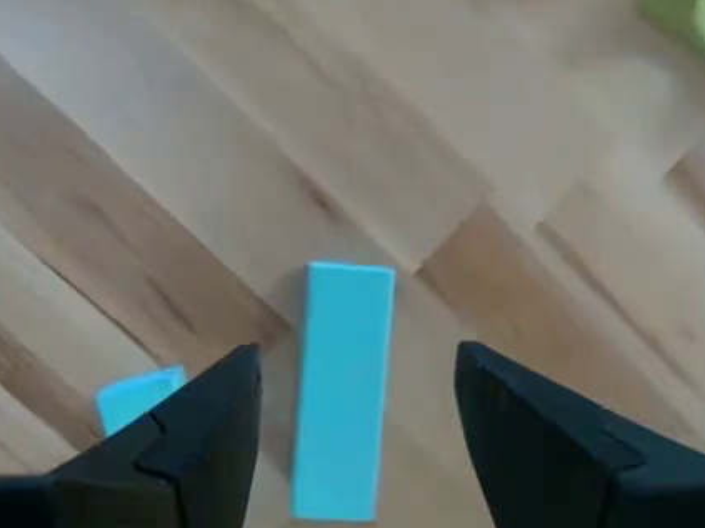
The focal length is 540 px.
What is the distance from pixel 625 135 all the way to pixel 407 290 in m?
0.102

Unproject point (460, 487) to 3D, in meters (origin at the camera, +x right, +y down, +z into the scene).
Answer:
(0.042, 0.088, 0.213)

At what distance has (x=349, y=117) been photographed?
0.198 m

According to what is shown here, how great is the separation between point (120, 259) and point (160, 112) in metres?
0.055

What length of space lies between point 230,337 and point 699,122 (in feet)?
0.646

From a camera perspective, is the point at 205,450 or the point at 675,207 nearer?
the point at 205,450

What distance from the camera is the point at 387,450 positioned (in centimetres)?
20.8

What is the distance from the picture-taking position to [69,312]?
0.188 metres

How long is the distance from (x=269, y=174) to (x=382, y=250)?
5.0 cm

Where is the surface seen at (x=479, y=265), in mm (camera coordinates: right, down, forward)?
(48, 1, 208)

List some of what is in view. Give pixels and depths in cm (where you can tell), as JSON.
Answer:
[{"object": "teal bar", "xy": [340, 390], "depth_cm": 19.1}, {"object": "smaller teal block", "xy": [140, 398]}]

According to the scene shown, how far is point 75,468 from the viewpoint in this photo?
2.28 inches

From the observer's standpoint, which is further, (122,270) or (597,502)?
(122,270)

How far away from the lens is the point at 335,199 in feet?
0.653

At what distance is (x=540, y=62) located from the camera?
20.6 centimetres

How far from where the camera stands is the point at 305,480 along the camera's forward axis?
194mm

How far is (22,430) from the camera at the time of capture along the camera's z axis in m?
0.189
